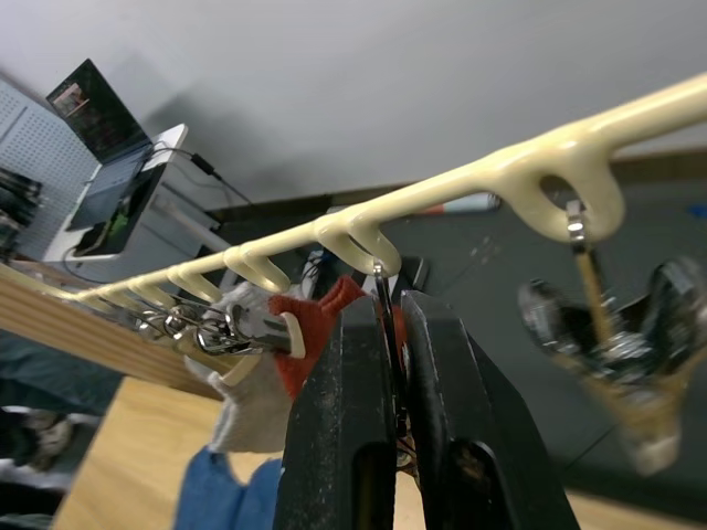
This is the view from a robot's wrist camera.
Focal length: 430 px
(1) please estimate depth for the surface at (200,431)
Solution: 18.3 inches
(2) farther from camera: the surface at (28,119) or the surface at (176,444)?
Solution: the surface at (28,119)
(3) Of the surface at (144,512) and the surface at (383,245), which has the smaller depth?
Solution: the surface at (383,245)
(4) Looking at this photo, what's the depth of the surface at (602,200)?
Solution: 3.2 inches
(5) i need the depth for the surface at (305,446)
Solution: 2.4 inches
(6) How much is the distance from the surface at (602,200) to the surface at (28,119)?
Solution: 67.1 inches
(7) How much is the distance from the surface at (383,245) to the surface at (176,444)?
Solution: 18.5 inches
